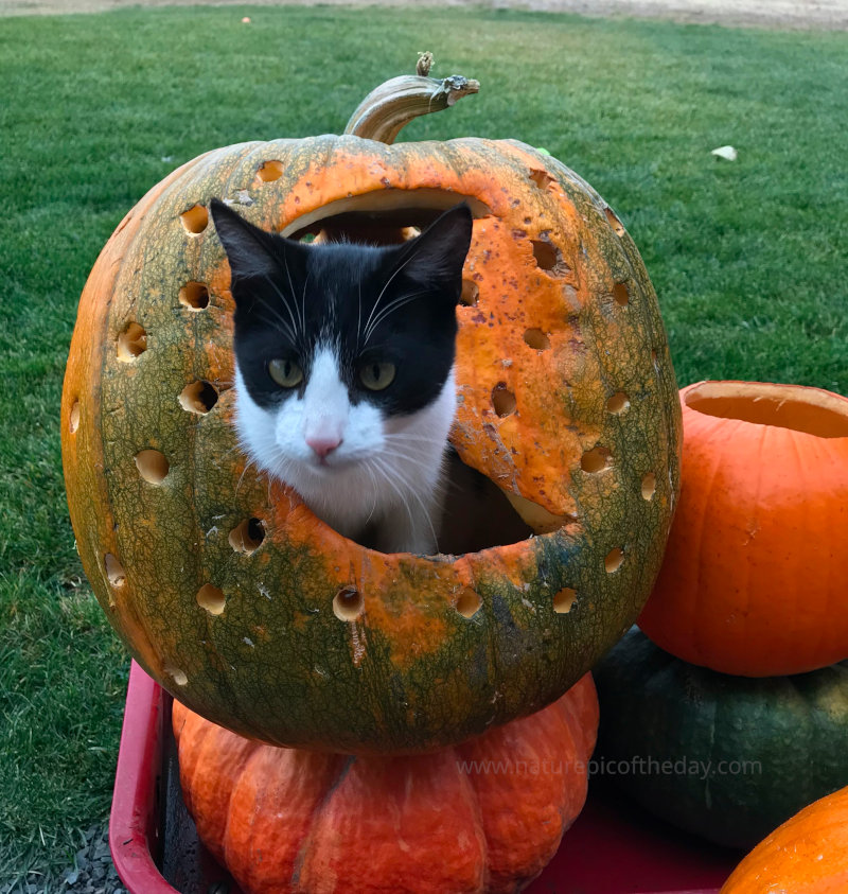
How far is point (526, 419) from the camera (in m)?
0.45
